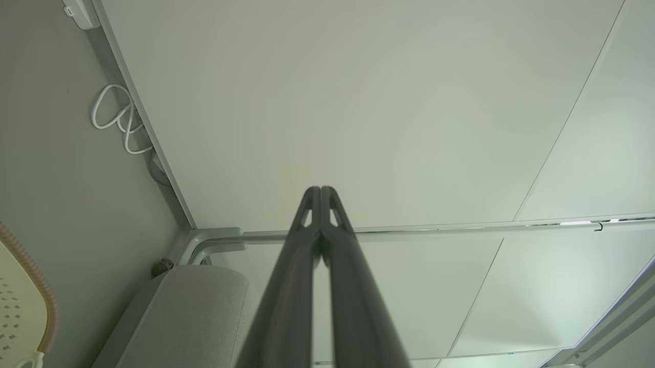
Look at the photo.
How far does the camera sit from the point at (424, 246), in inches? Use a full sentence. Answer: Looking through the camera, the point at (424, 246) is about 38 inches away.
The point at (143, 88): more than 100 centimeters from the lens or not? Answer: Nope
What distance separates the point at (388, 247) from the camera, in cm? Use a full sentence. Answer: In this image, the depth of the point at (388, 247) is roughly 96 centimeters.
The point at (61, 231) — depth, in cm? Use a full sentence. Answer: In camera coordinates, the point at (61, 231) has a depth of 49 centimeters.
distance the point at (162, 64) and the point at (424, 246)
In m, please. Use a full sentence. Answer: The estimated distance from the point at (424, 246) to the point at (162, 64) is 1.01 meters.
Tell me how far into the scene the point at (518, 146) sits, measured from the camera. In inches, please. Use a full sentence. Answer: Relative to the camera, the point at (518, 146) sits at a depth of 29 inches.
